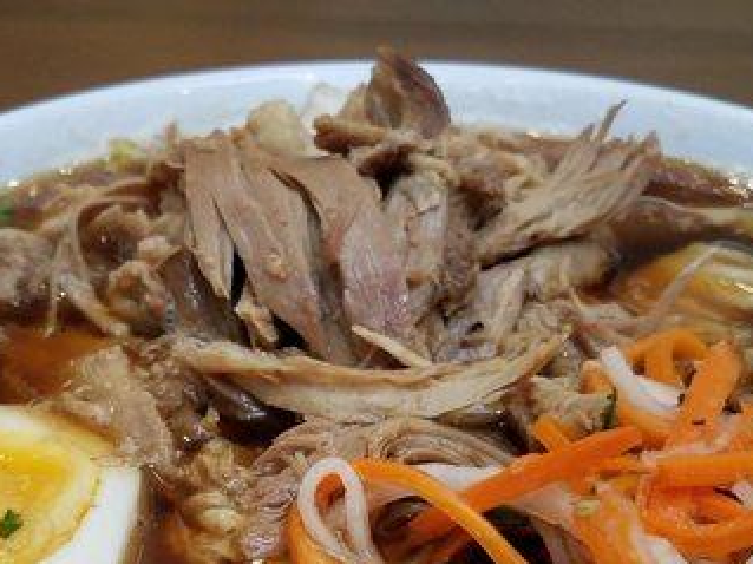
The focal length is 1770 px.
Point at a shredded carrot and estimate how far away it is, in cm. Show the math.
Pixel: (529, 477)
Endpoints: (409, 532), (636, 430)
Apparent size = √((636 − 409)² + (532 − 430)²) = 249 px
Actual size ≈ 3.0 cm
Distance = focal length × actual size / apparent size = 1770 × 3.0 / 249 = 21.3 cm
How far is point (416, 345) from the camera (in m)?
0.246
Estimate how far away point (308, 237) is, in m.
0.250
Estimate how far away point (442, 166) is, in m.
0.259
